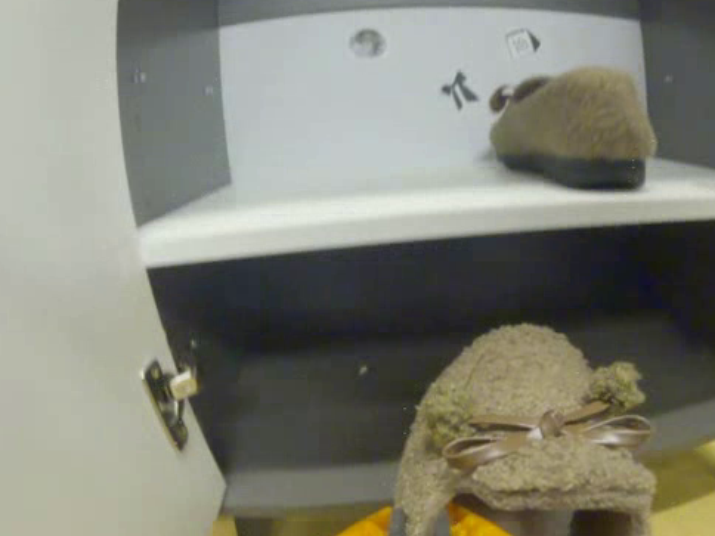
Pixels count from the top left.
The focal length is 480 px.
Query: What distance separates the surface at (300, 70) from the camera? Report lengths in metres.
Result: 0.460
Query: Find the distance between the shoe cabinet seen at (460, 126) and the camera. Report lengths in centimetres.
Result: 46.9
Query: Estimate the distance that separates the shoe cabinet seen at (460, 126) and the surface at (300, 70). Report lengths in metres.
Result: 0.183
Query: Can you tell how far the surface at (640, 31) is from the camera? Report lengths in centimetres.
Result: 41.2
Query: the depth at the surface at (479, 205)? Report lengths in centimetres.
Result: 23.5
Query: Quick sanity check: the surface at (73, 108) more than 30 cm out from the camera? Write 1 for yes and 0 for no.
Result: 0
